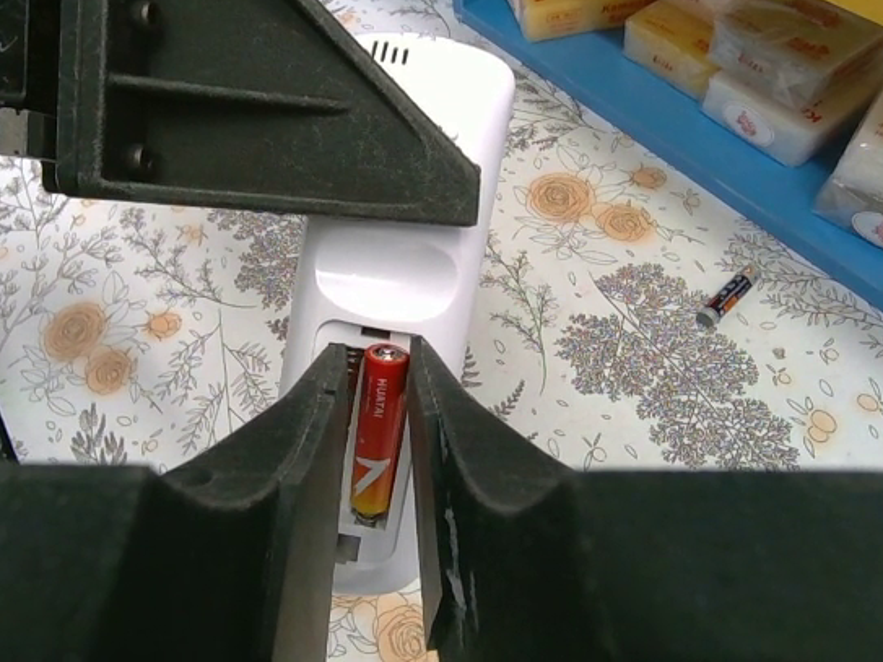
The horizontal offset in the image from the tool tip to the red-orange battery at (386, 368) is 0.2 cm right.
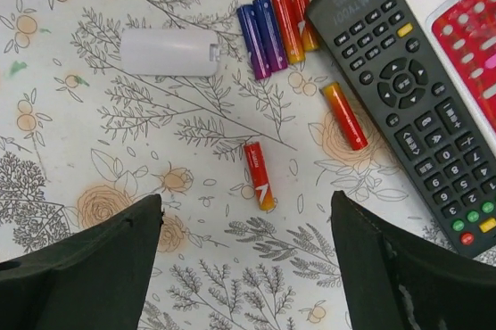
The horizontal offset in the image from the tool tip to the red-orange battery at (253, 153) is 0.4 cm right.
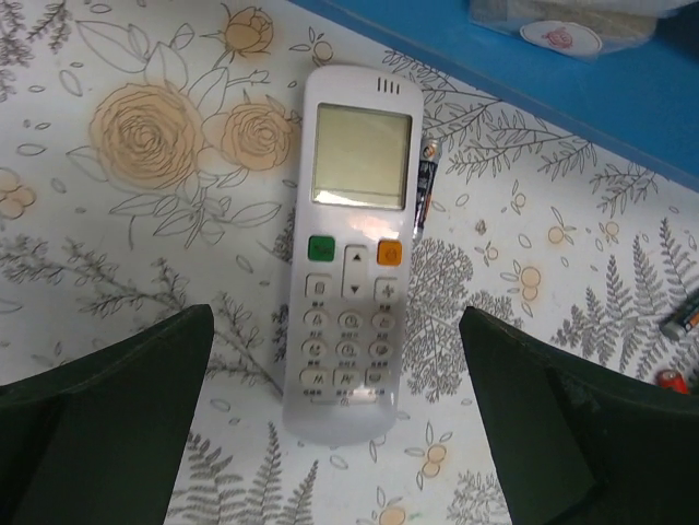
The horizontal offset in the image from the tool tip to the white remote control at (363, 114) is 0.9 cm right.
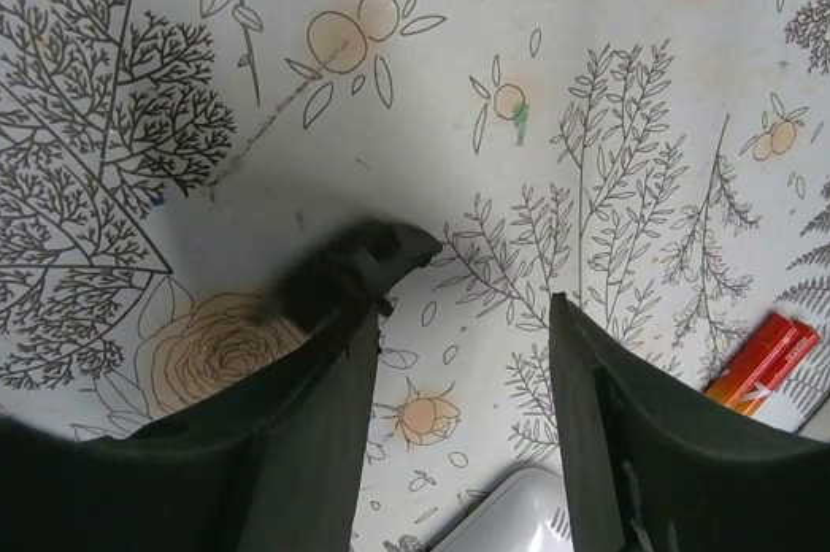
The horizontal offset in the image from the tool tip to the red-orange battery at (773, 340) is 10.5 cm right.
